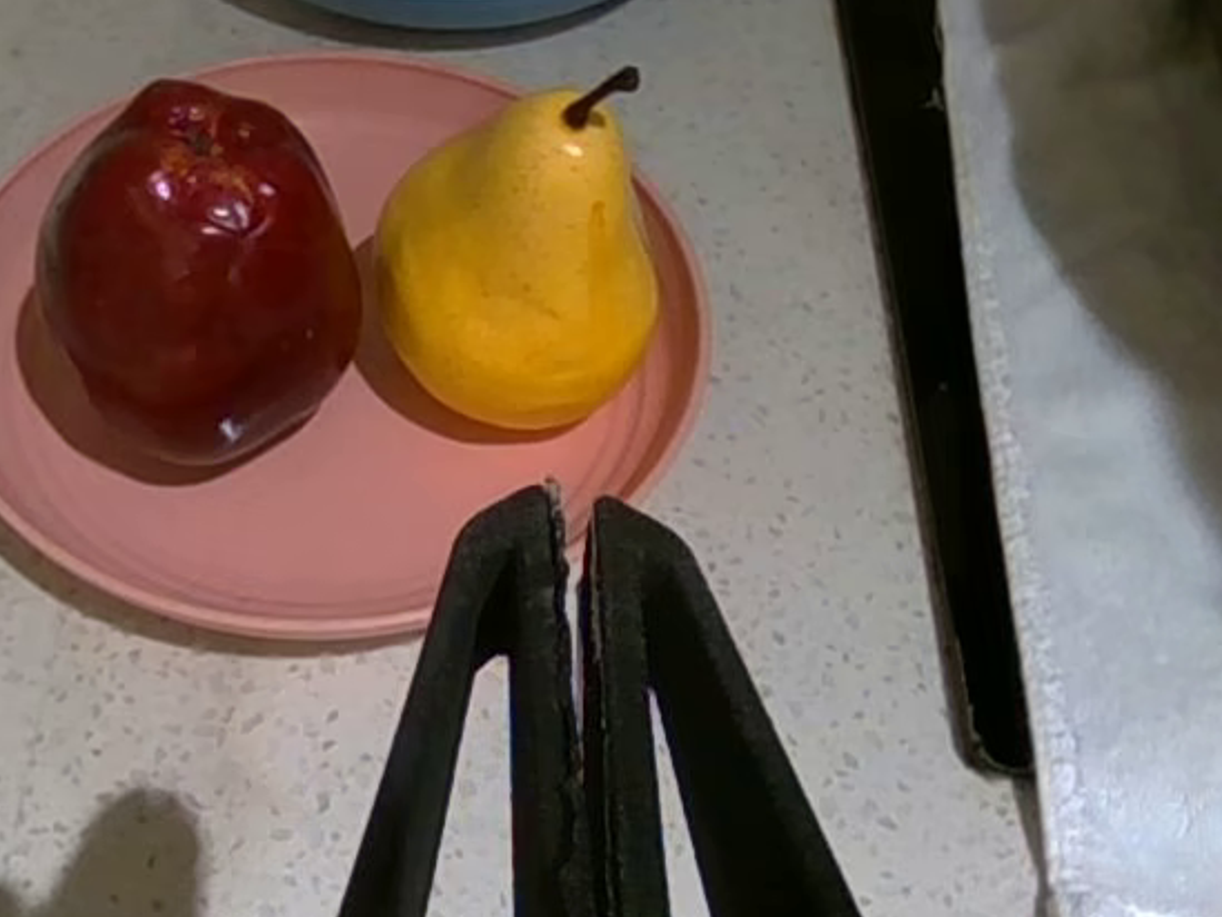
Could you tell me the width of the yellow pear near 513,243?
A. 0.6in B. 1.5in C. 1.0in D. 2.4in
D
Does the red apple near 196,283 have a width larger than 1.2in?
A. Yes B. No
A
Checking: how far is the pink plate near 286,550 from my camera right now?
A. 13.1in B. 20.3in
A
Straight-line distance, the red apple near 196,283 to the yellow pear near 513,243?
A. 2.8in B. 0.7in C. 5.6in D. 1.4in
A
